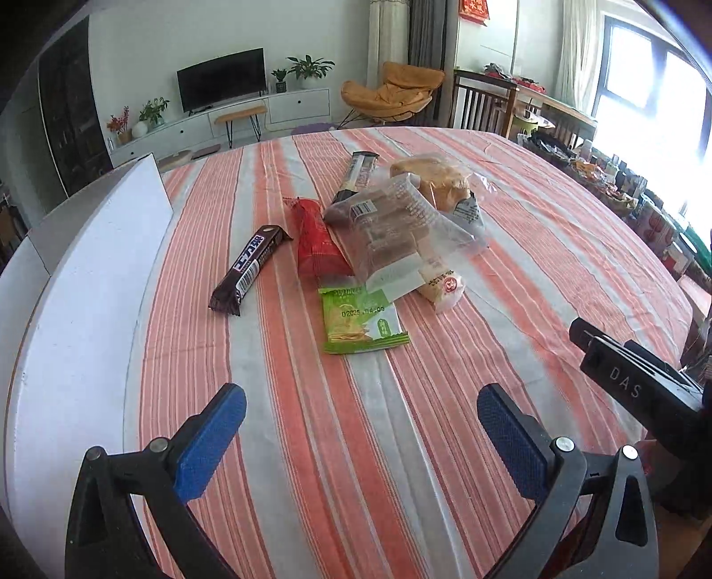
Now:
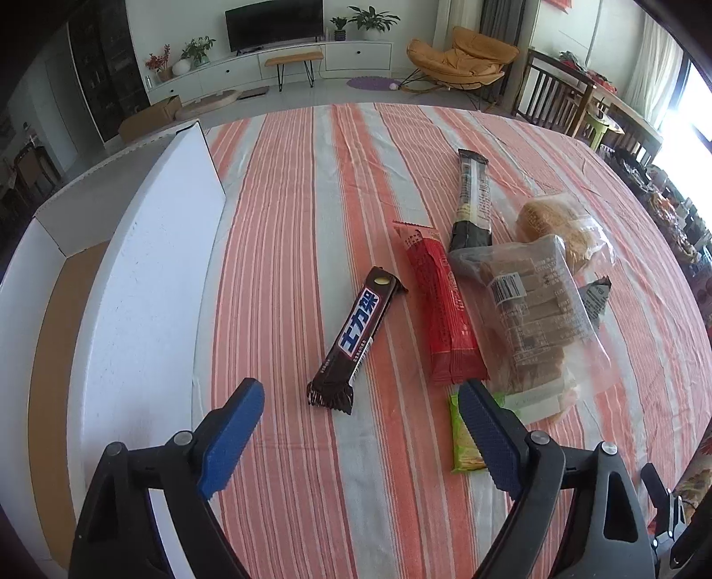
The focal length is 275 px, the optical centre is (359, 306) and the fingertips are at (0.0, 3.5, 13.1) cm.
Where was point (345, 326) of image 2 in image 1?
[239, 257]
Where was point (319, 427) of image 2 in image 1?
[218, 329]
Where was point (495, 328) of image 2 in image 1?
[356, 241]
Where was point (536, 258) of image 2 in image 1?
[386, 187]
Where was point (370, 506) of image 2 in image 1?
[254, 392]
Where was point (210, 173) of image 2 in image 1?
[160, 192]
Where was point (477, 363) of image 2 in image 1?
[341, 264]
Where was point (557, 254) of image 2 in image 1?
[406, 181]
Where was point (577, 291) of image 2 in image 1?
[423, 198]
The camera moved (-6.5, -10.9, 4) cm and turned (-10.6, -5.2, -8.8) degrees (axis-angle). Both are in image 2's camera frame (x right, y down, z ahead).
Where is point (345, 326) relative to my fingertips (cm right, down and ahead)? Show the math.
Same point in image 1: (239, 257)
Lens distortion: small
Without the rotation = (239, 257) rotated by (10.6, 5.2, 8.8) degrees = (275, 188)
Disparity in y = 188 - 326 = -138 px
Pixels from centre = 188 - 306 = -118 px
Depth = (focal length * move down - pixels from centre * move ahead) / disparity = (275 * (-10.9) - (-118) * 4) / (-138) = (-2997.5 - (-472)) / (-138) = -2525.5 / (-138) = 18.3 cm
Right of the camera = (x - centre x) * depth / focal length = (345 - 359) * 18.3 / 275 = -0.9 cm
Down from the camera = (y - centre y) * depth / focal length = (326 - 306) * 18.3 / 275 = 1.3 cm
Offset = (right, down, depth) - fingertips = (-0.9, 1.3, 18.3) - (0.0, 3.5, 13.1) = (-0.9, -2.2, 5.2) cm
Between the fingers? no
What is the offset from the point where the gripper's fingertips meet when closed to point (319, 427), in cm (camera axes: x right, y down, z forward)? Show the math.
Same point in image 1: (218, 329)
Lens distortion: large, but it has little effect on this depth
Without the rotation = (218, 329) rotated by (10.6, 5.2, 8.8) degrees = (249, 259)
Disparity in y = 259 - 427 = -168 px
Pixels from centre = 259 - 306 = -47 px
Depth = (focal length * move down - pixels from centre * move ahead) / disparity = (275 * (-10.9) - (-47) * 4) / (-168) = (-2997.5 - (-188)) / (-168) = -2809.5 / (-168) = 16.7 cm
Right of the camera ~ -2.7 cm
Down from the camera ~ 8.0 cm
Offset = (right, down, depth) - fingertips = (-2.7, 8.0, 16.7) - (0.0, 3.5, 13.1) = (-2.7, 4.5, 3.6) cm
Between the fingers? no
